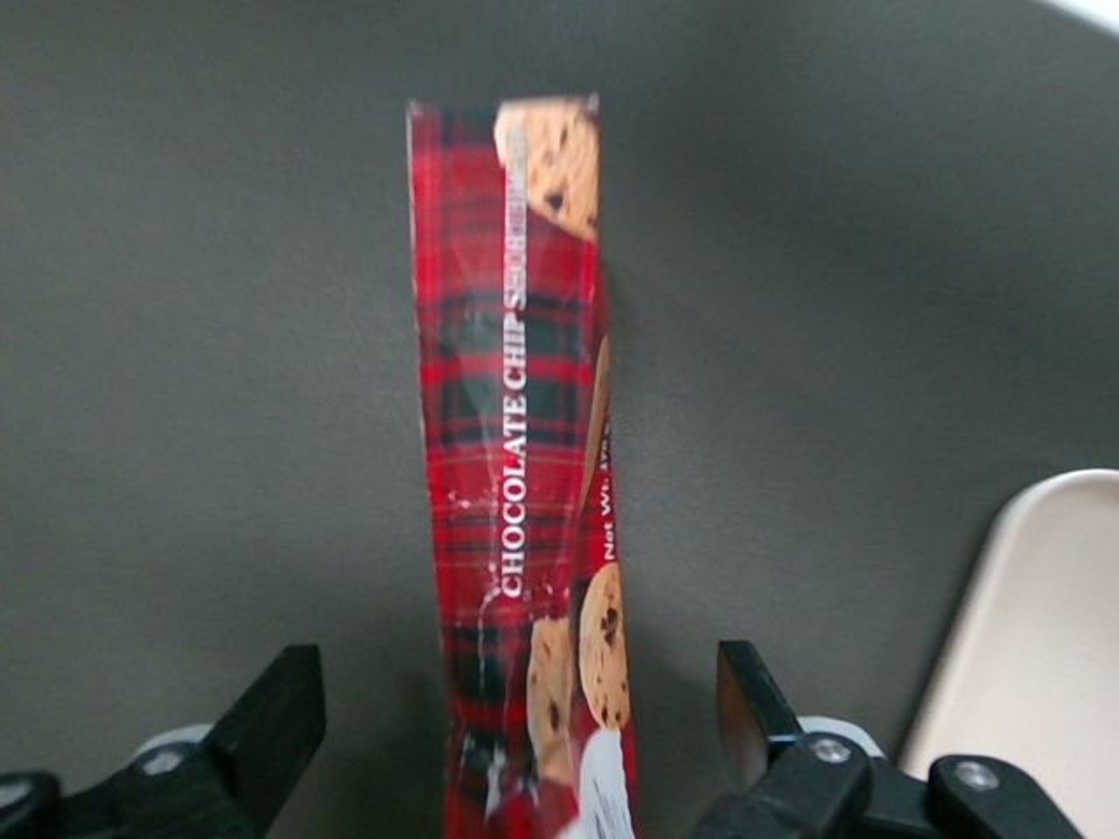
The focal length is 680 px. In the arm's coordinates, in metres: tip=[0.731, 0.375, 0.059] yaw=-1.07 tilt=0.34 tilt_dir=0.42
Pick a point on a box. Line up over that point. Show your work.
Box: at (516, 422)
Spot straight below the gripper: (514, 645)
Offset right in the picture ~ 0.003 m
Offset up in the picture ~ 0.049 m
Picture right, in the arm's axes = (cos(yaw), sin(yaw)) = (cos(-1.07), sin(-1.07)) = (0.480, -0.877)
Picture up, in the arm's axes = (-sin(yaw), cos(yaw)) = (0.877, 0.480)
Move = offset right * picture right + offset up * picture up = 0.003 * (0.480, -0.877) + 0.049 * (0.877, 0.480) = (0.044, 0.021) m
New position = tip + move = (0.731, 0.375) + (0.044, 0.021) = (0.775, 0.396) m
Distance to move = sqrt(0.044**2 + 0.021**2) = 0.049 m
Lined up before the move (within 0.02 m)? 0.049 >= 0.02, so no
